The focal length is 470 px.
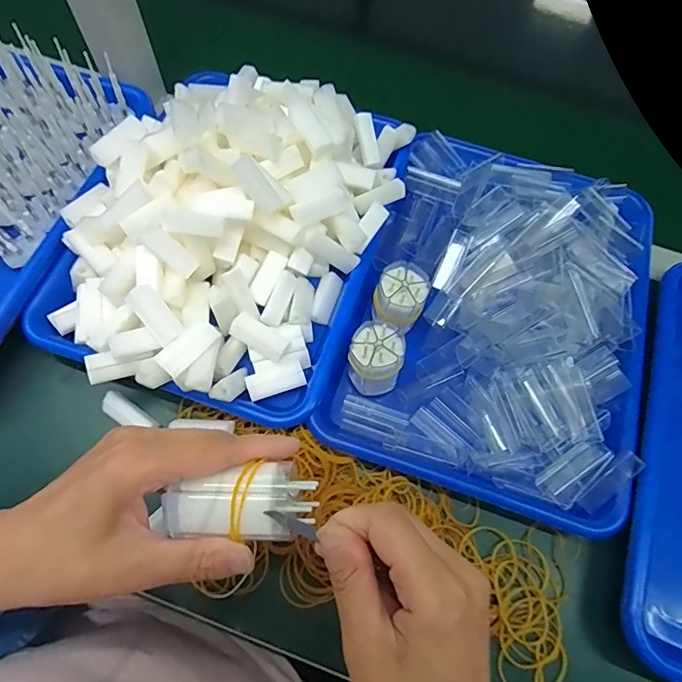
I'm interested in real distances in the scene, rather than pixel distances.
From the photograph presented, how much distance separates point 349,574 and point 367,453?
0.478ft

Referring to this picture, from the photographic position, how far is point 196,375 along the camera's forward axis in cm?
33.2

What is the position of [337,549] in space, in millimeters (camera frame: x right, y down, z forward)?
(-2, 95, 213)

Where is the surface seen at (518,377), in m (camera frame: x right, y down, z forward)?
(0.142, 0.030, 0.374)

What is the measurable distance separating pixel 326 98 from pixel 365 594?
1.298ft

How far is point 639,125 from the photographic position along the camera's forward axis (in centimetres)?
73.3

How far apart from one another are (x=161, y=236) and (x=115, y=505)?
0.20 meters

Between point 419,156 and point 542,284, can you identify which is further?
point 419,156

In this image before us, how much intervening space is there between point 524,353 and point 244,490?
0.837ft

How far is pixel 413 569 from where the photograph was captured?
0.653 feet

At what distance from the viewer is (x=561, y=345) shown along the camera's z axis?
1.215 ft

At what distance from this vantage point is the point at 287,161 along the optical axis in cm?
38.4

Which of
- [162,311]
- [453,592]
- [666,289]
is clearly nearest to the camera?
[453,592]

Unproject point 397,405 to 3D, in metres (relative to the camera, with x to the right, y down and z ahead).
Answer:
(0.046, 0.052, 0.376)

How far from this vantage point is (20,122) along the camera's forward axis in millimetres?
451

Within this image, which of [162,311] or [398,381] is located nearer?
[162,311]

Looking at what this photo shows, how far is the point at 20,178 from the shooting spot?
421 millimetres

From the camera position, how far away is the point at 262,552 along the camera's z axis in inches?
12.96

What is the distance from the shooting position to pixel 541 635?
321 millimetres

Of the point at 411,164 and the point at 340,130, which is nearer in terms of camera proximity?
the point at 340,130

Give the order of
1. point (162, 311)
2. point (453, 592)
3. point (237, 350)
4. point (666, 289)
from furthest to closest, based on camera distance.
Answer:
point (666, 289) > point (237, 350) > point (162, 311) > point (453, 592)

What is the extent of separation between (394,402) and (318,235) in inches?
6.00

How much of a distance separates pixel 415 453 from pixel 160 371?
197mm
